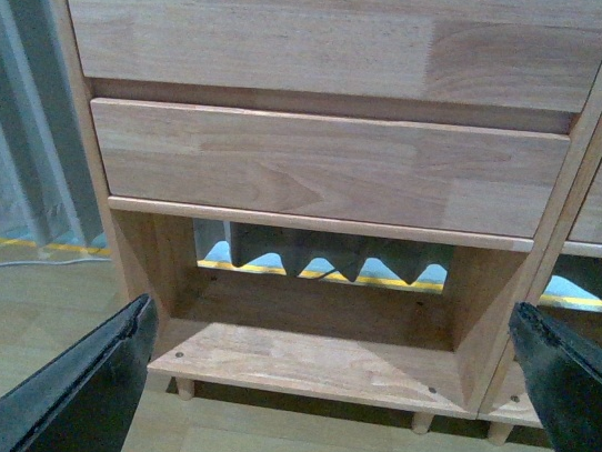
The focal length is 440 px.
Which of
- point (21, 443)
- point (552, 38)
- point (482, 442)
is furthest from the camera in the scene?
point (482, 442)

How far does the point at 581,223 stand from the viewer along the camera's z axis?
0.522 meters

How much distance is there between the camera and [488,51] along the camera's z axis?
1.397ft

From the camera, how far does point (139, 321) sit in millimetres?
90

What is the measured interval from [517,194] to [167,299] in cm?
65.1

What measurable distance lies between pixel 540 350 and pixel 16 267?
142.9 cm

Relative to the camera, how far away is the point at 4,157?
1108 mm

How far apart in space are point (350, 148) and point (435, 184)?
0.108 m

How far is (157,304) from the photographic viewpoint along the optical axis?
32.21 inches

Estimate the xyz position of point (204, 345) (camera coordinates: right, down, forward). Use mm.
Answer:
(-183, 228, 840)

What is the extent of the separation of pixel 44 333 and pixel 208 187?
733 mm

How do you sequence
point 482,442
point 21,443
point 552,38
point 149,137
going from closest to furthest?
point 21,443
point 552,38
point 149,137
point 482,442

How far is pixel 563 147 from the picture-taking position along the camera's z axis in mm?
469

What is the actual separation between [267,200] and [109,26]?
260 millimetres

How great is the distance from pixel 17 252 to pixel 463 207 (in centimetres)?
129.4

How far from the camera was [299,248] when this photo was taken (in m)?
1.083

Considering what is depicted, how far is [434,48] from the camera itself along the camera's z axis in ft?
1.411

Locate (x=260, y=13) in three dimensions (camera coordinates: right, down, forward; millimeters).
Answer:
(-40, -210, 434)

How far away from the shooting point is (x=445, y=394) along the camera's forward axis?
76.2 cm

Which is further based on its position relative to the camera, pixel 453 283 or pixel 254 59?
pixel 453 283

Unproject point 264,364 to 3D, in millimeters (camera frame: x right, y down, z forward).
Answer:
(-66, 252, 805)

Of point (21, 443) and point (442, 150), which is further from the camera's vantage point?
point (442, 150)
